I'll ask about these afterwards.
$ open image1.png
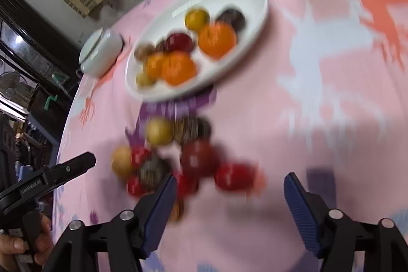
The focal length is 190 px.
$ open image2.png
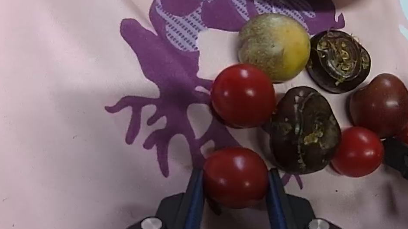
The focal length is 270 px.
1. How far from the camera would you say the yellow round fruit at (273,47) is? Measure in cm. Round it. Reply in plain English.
It's 13 centimetres away.
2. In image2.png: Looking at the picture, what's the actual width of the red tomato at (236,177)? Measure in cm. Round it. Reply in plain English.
Probably around 3 centimetres.
